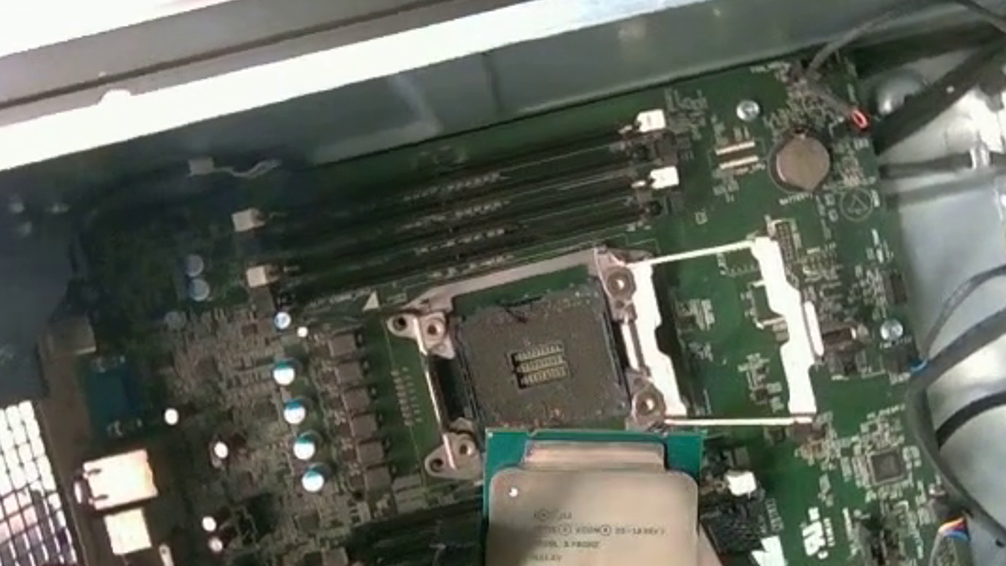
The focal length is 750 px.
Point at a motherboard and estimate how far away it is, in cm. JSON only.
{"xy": [288, 450], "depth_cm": 28.3}
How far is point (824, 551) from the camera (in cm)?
29.1
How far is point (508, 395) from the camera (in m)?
0.281
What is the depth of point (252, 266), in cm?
26.3
